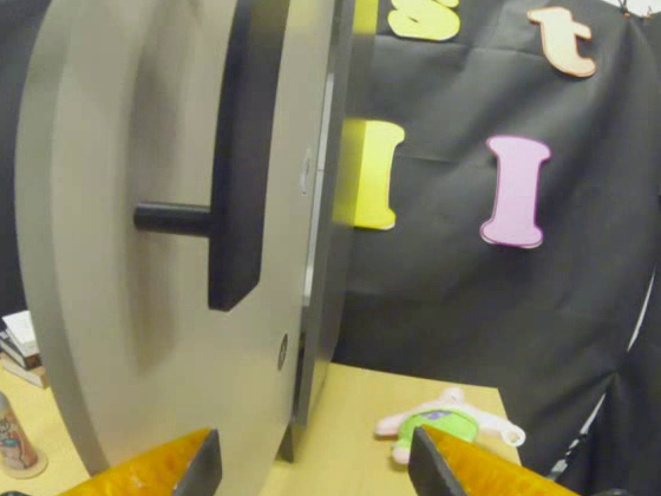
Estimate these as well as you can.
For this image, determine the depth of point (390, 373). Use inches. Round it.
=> roughly 36 in
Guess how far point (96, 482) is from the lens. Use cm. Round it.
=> roughly 8 cm
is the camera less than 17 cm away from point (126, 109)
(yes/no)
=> yes
